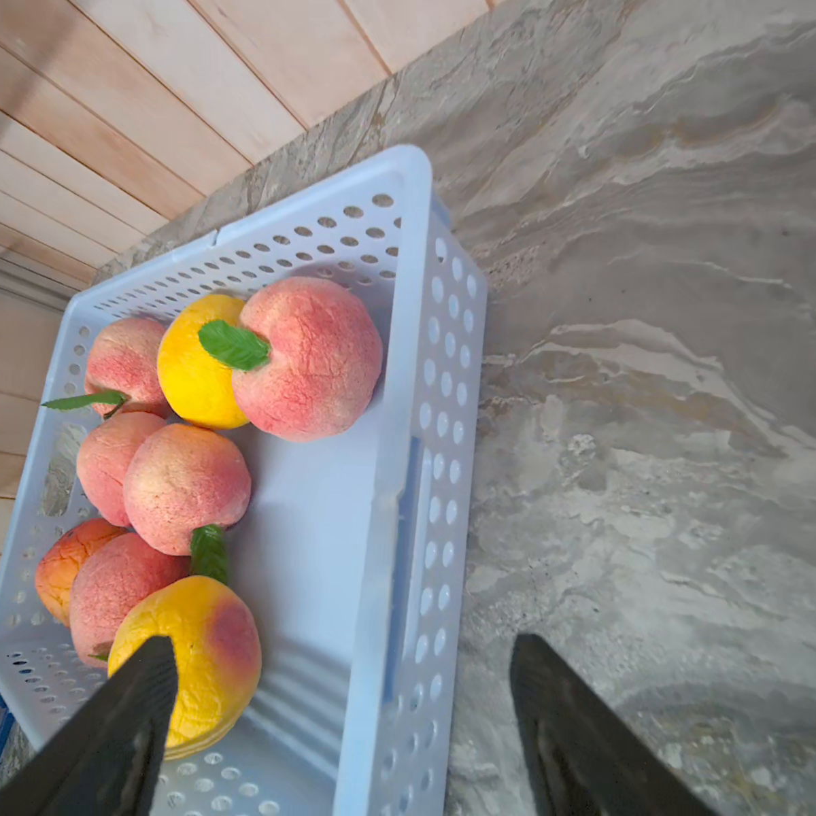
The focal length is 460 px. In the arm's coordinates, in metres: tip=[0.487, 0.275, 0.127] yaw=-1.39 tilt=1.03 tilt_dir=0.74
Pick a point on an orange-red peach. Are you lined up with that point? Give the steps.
Orange-red peach: pixel (190, 480)
Spot straight below the gripper: (538, 627)
Offset right in the picture ~ -0.166 m
Offset up in the picture ~ 0.064 m
Picture right, in the arm's axes = (cos(yaw), sin(yaw)) = (cos(-1.39), sin(-1.39)) = (0.180, -0.984)
Picture up, in the arm's axes = (-sin(yaw), cos(yaw)) = (0.984, 0.180)
Move = offset right * picture right + offset up * picture up = -0.166 * (0.180, -0.984) + 0.064 * (0.984, 0.180) = (0.033, 0.175) m
Target = tip + move = (0.487, 0.275) + (0.033, 0.175) = (0.520, 0.450) m
Length of the move = sqrt(0.033**2 + 0.175**2) = 0.178 m
Lined up (within 0.02 m)? 0.178 >= 0.02, so no
